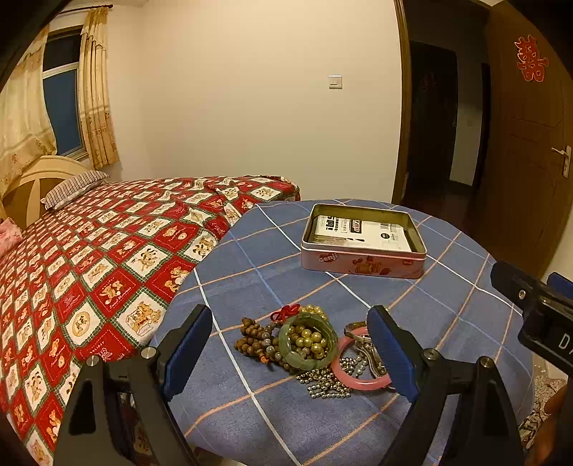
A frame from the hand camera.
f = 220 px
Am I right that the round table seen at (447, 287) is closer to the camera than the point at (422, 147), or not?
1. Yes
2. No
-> 1.
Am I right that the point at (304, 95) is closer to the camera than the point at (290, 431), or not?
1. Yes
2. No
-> 2.
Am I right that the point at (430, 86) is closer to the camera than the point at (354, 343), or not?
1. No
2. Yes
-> 1.
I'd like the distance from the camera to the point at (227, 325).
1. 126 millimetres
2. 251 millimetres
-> 2.
